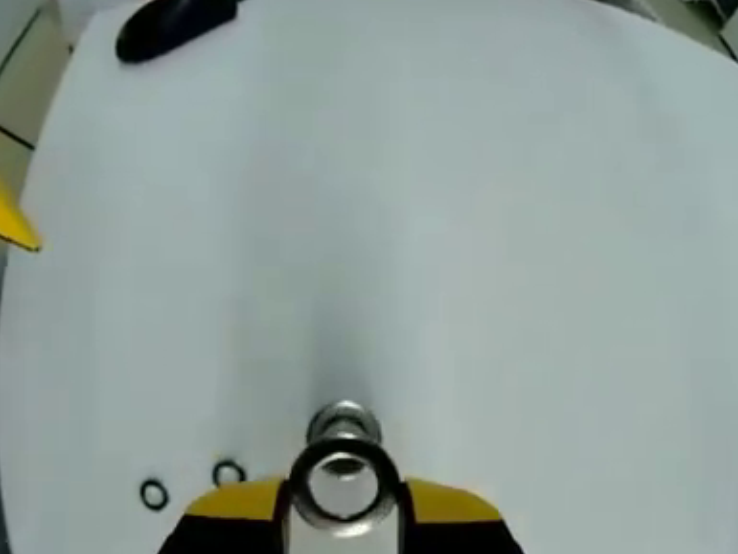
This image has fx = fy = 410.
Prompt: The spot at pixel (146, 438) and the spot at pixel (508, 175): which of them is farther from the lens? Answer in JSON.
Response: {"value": "spot at pixel (508, 175)"}

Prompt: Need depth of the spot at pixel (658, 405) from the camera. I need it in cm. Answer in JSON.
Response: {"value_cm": 20.8}

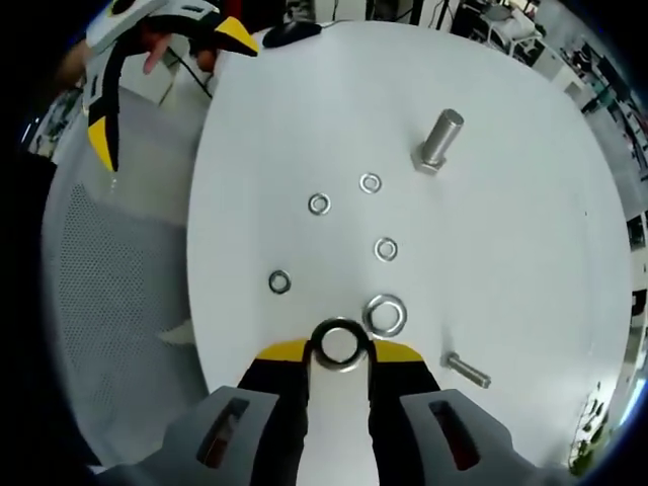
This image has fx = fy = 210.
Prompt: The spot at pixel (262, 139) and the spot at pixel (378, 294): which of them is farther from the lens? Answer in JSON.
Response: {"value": "spot at pixel (262, 139)"}

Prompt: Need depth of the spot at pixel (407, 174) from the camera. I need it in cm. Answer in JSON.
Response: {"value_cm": 18.2}

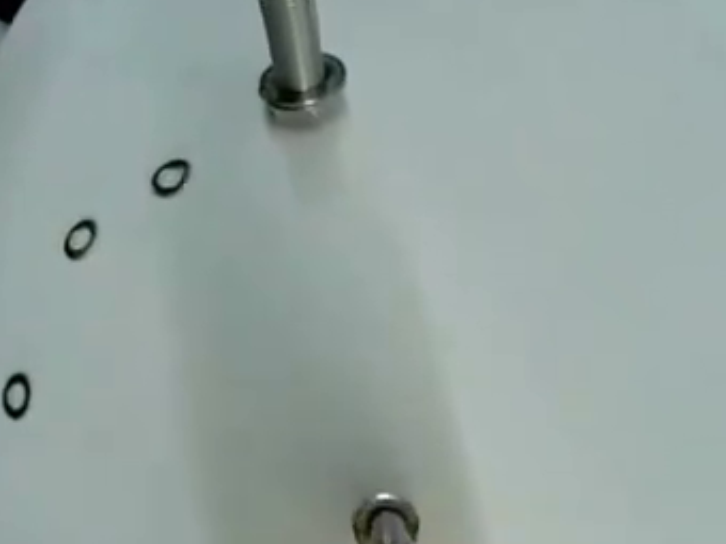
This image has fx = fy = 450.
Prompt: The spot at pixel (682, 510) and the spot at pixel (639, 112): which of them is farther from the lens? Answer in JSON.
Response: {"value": "spot at pixel (639, 112)"}

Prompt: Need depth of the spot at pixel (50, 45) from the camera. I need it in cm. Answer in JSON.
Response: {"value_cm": 25.9}

